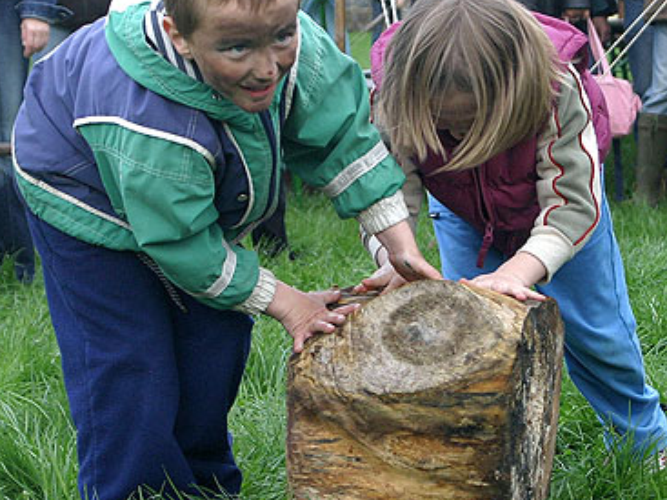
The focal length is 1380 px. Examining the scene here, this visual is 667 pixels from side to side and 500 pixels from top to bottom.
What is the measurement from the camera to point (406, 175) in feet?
10.1

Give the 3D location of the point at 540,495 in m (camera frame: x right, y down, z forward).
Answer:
(0.45, 0.53, 3.00)

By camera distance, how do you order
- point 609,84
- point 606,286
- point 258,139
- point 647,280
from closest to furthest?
point 258,139
point 606,286
point 609,84
point 647,280

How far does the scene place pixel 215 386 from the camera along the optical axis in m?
3.14

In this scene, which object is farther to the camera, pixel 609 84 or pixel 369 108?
pixel 609 84

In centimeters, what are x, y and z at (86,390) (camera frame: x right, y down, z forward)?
(-53, 30, 301)

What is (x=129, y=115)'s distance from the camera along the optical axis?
8.66 feet

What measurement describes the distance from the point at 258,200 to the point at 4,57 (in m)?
2.99

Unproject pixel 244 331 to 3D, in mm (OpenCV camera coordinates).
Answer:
(-203, 187, 3184)

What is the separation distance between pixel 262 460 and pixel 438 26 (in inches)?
49.8

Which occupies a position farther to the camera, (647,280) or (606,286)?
(647,280)

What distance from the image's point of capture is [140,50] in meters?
2.69

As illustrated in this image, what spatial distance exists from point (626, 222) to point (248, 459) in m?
3.04

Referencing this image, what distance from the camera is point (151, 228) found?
262 cm

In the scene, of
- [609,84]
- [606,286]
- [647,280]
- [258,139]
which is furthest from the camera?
[647,280]

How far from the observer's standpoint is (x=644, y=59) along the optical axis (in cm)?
700

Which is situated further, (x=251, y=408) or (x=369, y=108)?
(x=251, y=408)

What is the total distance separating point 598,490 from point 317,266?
2475 millimetres

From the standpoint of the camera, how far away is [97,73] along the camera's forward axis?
275cm

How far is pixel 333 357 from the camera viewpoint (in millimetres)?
2829

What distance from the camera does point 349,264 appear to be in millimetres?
5480

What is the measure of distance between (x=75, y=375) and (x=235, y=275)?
51cm

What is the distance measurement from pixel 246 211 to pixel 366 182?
26 cm
